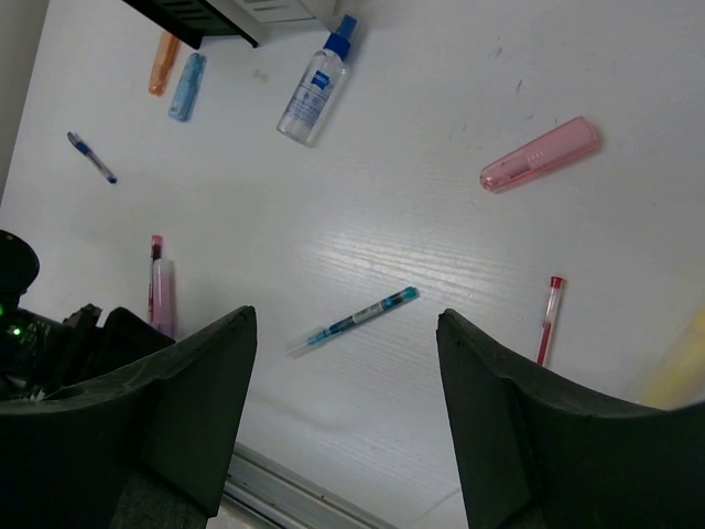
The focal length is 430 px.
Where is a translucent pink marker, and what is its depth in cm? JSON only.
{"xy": [574, 140], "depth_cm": 30.8}
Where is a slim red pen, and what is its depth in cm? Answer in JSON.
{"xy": [556, 281], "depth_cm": 31.0}
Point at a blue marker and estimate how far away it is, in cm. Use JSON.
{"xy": [320, 336], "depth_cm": 39.7}
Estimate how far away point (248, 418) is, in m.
0.432
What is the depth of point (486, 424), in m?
0.091
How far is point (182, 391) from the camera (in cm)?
9.0
